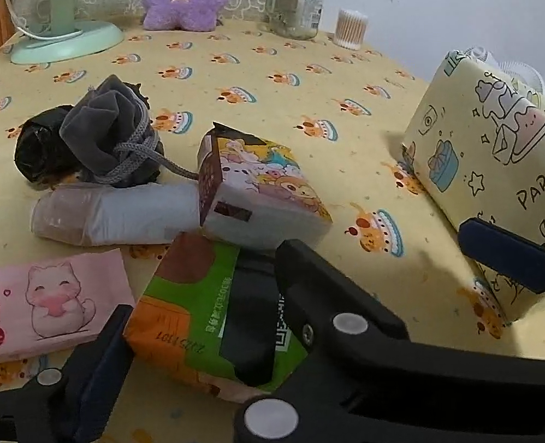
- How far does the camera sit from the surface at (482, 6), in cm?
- 63.3 cm
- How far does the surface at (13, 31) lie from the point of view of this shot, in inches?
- 16.6 in
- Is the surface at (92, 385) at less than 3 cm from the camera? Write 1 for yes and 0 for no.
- 0
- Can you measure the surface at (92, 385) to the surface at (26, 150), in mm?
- 137 mm
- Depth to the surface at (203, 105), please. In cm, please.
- 26.4 cm
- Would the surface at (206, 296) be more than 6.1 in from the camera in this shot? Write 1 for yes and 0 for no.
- 0
